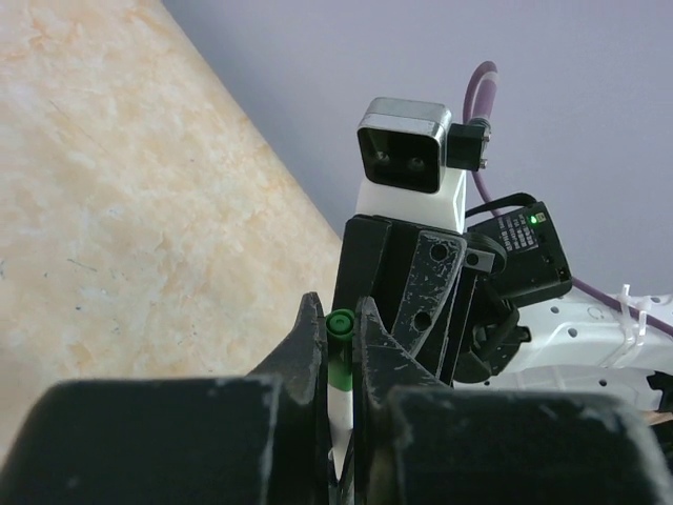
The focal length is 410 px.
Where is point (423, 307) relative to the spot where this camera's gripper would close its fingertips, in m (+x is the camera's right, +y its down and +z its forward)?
(0.036, 0.006, 0.038)

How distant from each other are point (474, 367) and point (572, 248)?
0.459m

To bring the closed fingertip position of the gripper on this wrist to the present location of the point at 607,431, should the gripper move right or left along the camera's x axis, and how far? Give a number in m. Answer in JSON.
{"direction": "right", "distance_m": 0.020}

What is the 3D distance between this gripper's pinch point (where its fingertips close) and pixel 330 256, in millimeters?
519

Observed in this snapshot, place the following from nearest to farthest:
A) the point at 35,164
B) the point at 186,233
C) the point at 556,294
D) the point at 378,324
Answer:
the point at 378,324 < the point at 556,294 < the point at 35,164 < the point at 186,233

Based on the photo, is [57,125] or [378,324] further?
[57,125]

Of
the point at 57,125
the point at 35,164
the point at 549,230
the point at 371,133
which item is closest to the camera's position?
the point at 371,133

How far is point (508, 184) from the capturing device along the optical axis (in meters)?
0.641

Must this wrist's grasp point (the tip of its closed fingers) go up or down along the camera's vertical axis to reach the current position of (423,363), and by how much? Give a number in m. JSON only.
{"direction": "down", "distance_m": 0.035}

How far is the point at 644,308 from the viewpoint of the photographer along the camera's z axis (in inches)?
13.73

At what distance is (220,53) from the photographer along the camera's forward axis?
0.652 meters

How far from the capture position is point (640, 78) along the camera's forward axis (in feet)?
1.720

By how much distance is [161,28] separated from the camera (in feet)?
1.845

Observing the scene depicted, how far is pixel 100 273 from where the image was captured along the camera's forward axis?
1.179 feet

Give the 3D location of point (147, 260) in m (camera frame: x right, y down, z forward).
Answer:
(-0.191, 0.007, 0.402)

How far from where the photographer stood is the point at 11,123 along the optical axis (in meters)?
0.350

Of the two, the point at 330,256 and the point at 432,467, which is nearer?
the point at 432,467

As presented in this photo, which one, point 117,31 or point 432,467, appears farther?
point 117,31

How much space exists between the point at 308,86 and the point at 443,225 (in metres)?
0.510

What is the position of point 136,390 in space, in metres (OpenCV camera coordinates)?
(-0.018, 0.012, 0.035)

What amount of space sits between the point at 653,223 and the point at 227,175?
628 mm

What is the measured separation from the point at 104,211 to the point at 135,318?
0.349 ft

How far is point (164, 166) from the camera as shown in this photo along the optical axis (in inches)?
18.39

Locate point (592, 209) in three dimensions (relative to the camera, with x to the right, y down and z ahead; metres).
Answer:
(0.386, -0.067, 0.627)

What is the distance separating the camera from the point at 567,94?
0.557 metres

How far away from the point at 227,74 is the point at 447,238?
60.0 cm
